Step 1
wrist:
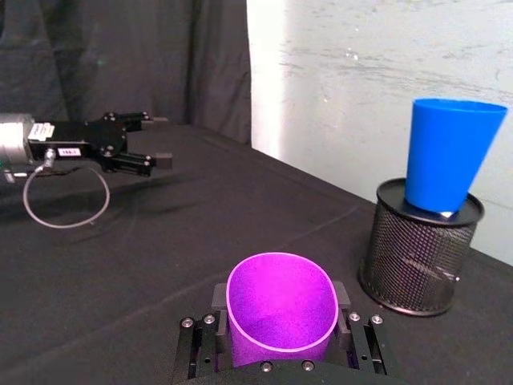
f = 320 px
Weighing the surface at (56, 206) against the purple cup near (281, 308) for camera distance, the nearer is the purple cup near (281, 308).
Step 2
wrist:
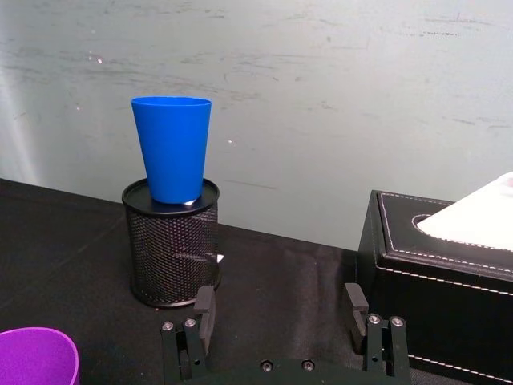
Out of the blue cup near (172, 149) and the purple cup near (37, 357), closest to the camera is the purple cup.
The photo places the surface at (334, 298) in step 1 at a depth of 145 millimetres.
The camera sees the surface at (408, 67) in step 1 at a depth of 650 millimetres.
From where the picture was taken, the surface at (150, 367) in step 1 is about 232 millimetres away.
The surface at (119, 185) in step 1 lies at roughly 516 millimetres from the camera.
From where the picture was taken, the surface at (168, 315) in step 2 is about 277 millimetres away.
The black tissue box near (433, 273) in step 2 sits 211 millimetres from the camera.
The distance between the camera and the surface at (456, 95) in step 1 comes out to 587 millimetres.
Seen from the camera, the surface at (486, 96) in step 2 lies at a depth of 503 millimetres.
